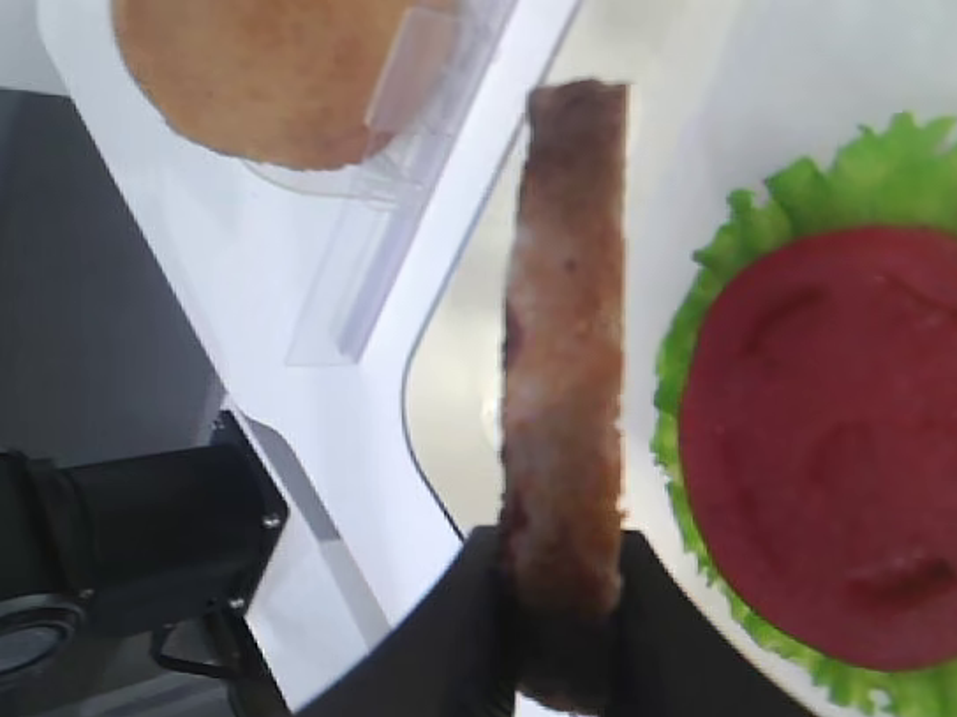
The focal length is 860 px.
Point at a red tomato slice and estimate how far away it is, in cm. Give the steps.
Location: (887, 467)
Endpoints: (845, 232), (924, 667)
Size in the image = sqrt((924 - 845)**2 + (667 - 232)**2) = 442 px
True size ~ 8.2 cm
Depth = focal length * true size / size in the image = 860 * 8.2 / 442 = 16.0 cm
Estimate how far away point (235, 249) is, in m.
0.41
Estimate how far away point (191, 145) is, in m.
0.44
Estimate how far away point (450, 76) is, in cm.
27.6
